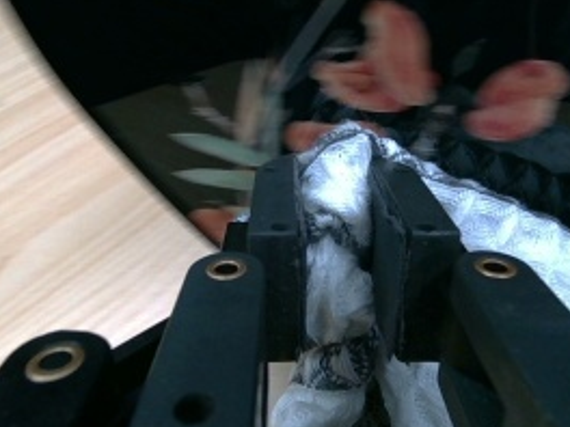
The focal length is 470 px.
the cloth at (340, 277) depth from viewpoint = 9 centimeters.
the spot at pixel (29, 210) depth value = 21 centimeters.
est. distance the cloth at (340, 277) to the spot at pixel (355, 184) = 2 centimeters.
the spot at pixel (355, 184) z distance from camera = 10 centimeters.
camera range to the spot at pixel (398, 326) = 8 centimeters.
the spot at pixel (353, 29) observed depth = 9 centimeters.
3D dist the spot at pixel (398, 326) to the spot at pixel (350, 9) = 6 centimeters.
distance the spot at pixel (29, 210) to the spot at pixel (353, 29) = 18 centimeters.
